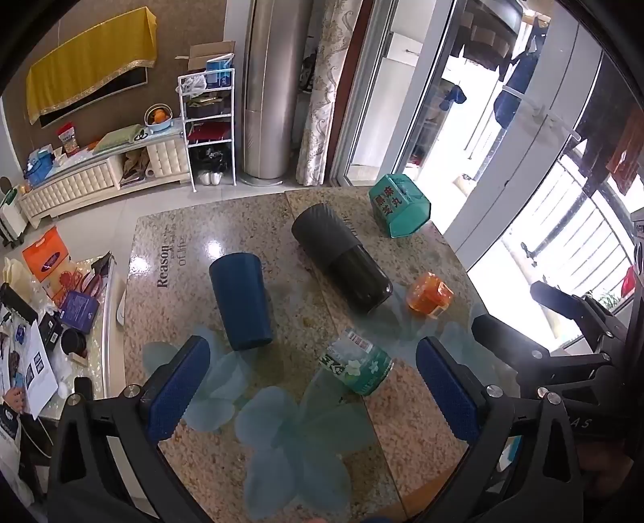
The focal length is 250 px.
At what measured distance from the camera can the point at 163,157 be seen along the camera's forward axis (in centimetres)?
134.0

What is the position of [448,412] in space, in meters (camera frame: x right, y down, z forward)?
(0.052, 0.057, 0.075)

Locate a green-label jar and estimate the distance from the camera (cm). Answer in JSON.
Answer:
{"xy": [356, 364], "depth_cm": 26.8}

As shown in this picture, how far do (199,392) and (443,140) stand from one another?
6.812 ft

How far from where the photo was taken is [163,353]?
11.23 inches

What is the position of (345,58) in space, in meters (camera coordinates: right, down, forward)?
(0.160, -1.175, 1.015)

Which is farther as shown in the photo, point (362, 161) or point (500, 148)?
point (362, 161)

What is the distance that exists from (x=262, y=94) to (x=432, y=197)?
1.66 metres

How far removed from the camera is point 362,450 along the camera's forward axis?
0.838 ft

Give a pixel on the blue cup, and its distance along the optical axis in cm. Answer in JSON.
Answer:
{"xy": [240, 301], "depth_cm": 29.2}

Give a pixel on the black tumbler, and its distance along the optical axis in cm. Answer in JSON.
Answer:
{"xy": [342, 258], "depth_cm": 34.5}

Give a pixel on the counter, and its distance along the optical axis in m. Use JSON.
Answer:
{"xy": [193, 455], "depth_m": 0.216}

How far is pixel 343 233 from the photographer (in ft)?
1.19

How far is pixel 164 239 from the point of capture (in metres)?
0.40

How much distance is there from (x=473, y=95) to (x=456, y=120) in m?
0.57

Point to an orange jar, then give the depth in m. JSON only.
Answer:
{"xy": [429, 292], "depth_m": 0.345}

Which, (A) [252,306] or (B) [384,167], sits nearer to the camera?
(A) [252,306]

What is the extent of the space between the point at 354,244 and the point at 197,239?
0.28m

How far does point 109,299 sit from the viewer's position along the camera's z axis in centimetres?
59.5

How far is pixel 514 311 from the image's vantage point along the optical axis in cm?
145.7

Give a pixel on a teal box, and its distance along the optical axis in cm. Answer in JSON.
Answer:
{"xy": [399, 204], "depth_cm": 41.8}

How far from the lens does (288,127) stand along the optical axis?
1442 millimetres

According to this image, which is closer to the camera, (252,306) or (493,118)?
(252,306)
